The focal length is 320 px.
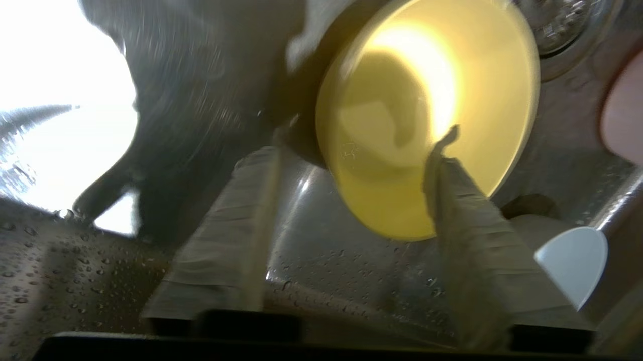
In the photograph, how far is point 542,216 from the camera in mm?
262

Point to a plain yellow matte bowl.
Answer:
(426, 116)

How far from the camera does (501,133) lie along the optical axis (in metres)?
0.184
